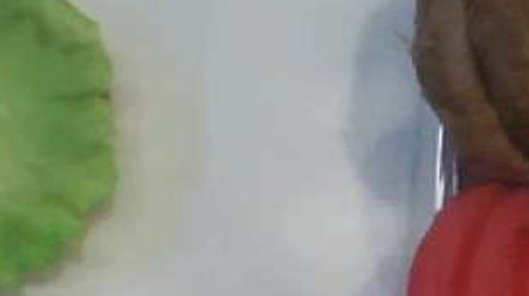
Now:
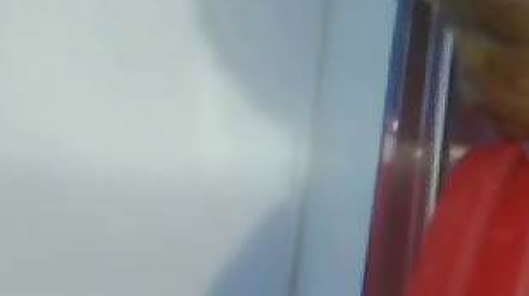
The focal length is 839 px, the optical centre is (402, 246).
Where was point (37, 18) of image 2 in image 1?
[269, 157]
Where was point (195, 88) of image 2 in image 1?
[345, 188]
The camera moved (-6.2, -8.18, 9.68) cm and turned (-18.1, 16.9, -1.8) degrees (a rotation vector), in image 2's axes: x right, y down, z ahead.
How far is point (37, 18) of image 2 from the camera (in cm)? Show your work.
In image 1: (269, 157)
Lens distortion: small
Corrected for the turn = (269, 157) rotated by (18.1, -16.9, 1.8) degrees = (-27, -167)
Shift in y = -167 − 18 = -185 px
Pixels from centre = -167 − 246 = -413 px
Depth = (focal length × move down − pixels from centre × move ahead) ÷ shift = (839 × (-8.18) − (-413) × 9.68) ÷ (-185) = (-6863.02 − (-3997.84)) ÷ (-185) = -2865.18 ÷ (-185) = 15.5 cm
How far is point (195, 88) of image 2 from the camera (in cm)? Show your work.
In image 1: (345, 188)
Lens distortion: small
Corrected for the turn = (345, 188) rotated by (18.1, -16.9, 1.8) degrees = (73, -117)
Shift in y = -117 − 88 = -205 px
Pixels from centre = -117 − 246 = -363 px
Depth = (focal length × move down − pixels from centre × move ahead) ÷ shift = (839 × (-8.18) − (-363) × 9.68) ÷ (-205) = (-6863.02 − (-3513.84)) ÷ (-205) = -3349.18 ÷ (-205) = 16.3 cm
